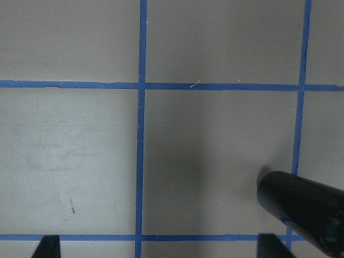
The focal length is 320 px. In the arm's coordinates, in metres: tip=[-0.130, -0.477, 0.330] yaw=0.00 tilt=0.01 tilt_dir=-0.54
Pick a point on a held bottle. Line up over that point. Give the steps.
Held bottle: at (310, 211)
Spot straight below the gripper: (137, 139)
Error right in the picture ≈ 0.187 m
Error up in the picture ≈ -0.059 m
Picture right, in the arm's axes = (cos(yaw), sin(yaw)) = (cos(0.00), sin(0.00)) = (1.000, 0.000)
Picture up, in the arm's axes = (-sin(yaw), cos(yaw)) = (0.000, 1.000)
Move = error right * picture right + error up * picture up = 0.187 * (1.000, 0.000) + (-0.059) * (0.000, 1.000) = (0.187, -0.059) m
New position = tip + move = (-0.130, -0.477) + (0.187, -0.059) = (0.057, -0.536) m
Length of the move = sqrt(0.187^2 + (-0.059)^2) = 0.196 m
Lined up before moving (within 0.02 m)? 0.196 >= 0.02, so no
